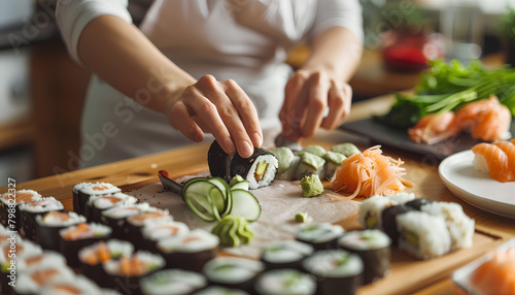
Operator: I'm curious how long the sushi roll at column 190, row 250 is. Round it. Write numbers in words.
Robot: Five centimetres
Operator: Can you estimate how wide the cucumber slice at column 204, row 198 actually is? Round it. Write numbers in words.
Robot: Five centimetres
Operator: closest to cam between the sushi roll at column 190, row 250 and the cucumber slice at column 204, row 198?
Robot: The sushi roll
